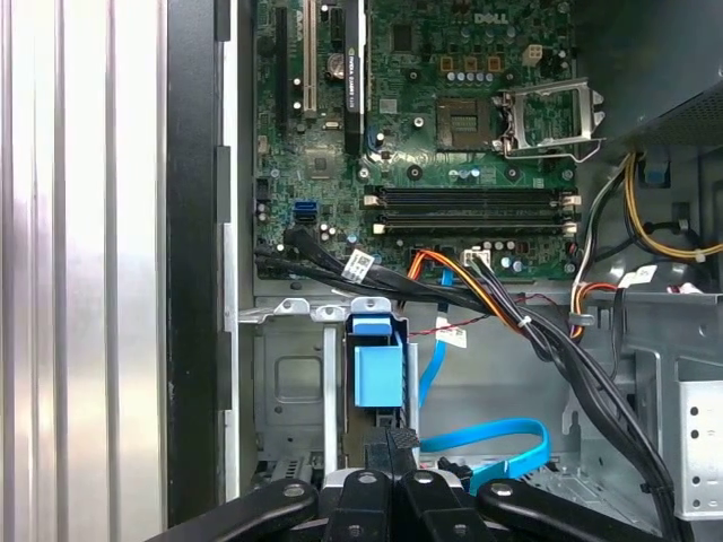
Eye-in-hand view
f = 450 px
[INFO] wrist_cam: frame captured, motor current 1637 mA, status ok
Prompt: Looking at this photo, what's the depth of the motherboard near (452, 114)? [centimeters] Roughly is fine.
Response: 34

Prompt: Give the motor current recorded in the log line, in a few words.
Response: 1637 mA

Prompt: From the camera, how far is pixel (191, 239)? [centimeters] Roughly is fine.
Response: 18

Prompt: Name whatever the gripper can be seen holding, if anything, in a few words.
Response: Nothing that can be seen

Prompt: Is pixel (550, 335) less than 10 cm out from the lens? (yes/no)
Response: no

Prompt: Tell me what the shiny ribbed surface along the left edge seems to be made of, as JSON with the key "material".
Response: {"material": "metal"}

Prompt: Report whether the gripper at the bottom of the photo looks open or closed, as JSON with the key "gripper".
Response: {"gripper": "closed"}

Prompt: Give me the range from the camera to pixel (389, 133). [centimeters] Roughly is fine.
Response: 34

